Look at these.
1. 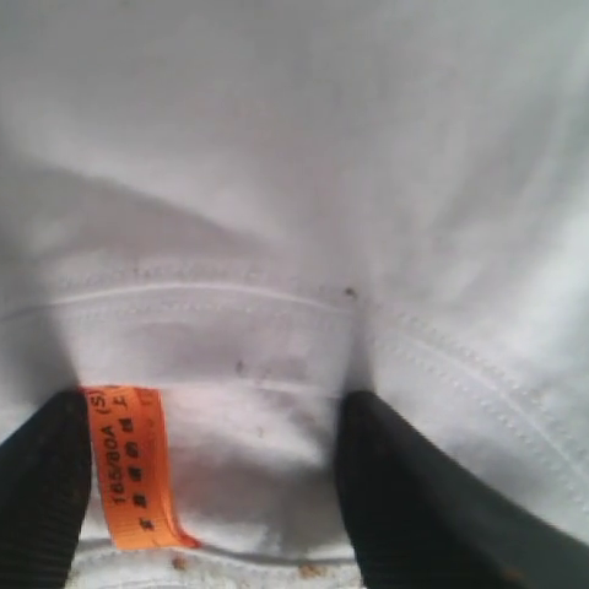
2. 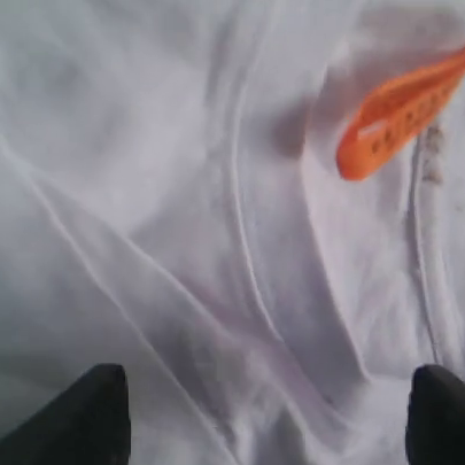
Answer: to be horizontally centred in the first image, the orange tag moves right.
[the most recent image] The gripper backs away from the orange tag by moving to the left.
